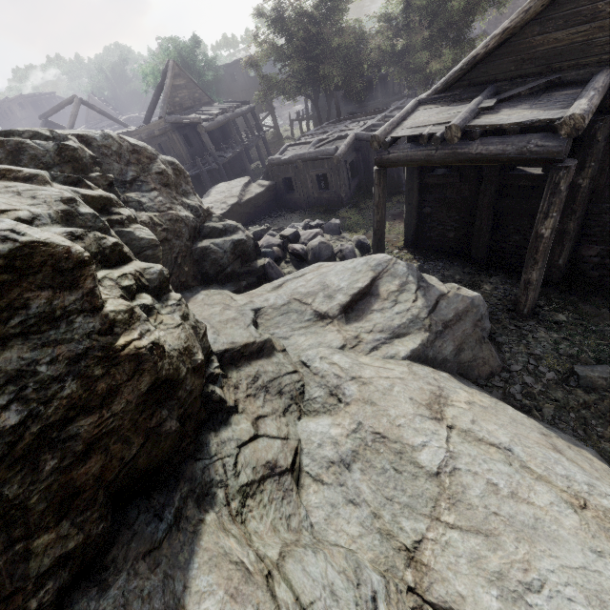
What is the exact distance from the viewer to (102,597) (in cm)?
263

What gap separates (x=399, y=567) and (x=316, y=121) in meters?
44.5

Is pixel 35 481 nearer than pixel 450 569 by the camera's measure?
Yes

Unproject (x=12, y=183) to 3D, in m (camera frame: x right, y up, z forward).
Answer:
(-3.74, 1.55, 3.90)

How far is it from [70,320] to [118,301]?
51 centimetres

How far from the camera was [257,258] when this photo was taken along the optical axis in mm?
11570

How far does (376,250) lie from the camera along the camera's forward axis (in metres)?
10.8

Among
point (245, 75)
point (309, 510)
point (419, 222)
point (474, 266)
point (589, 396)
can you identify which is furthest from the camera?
point (245, 75)

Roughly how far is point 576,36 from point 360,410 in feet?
30.2

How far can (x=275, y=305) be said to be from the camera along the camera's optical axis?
7816 mm

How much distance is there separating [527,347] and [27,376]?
29.7 ft

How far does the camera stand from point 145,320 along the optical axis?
3.17 m

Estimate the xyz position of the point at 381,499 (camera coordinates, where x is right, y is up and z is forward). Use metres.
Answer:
(1.02, -2.59, 4.06)

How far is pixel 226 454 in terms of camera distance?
4.17 metres

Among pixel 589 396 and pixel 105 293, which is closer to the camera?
pixel 105 293

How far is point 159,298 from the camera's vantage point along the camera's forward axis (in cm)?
457

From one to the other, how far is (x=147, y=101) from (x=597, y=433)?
69.3 meters

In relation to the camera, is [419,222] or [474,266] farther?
[419,222]

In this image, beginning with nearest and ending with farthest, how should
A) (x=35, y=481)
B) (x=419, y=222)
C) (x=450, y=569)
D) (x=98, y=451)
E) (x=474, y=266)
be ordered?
(x=35, y=481) < (x=98, y=451) < (x=450, y=569) < (x=474, y=266) < (x=419, y=222)

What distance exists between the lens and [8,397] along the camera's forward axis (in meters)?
2.19

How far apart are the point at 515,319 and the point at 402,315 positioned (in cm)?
345

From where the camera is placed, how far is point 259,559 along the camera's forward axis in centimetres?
313

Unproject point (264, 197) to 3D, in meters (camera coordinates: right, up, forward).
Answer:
(-2.39, 6.32, 17.98)
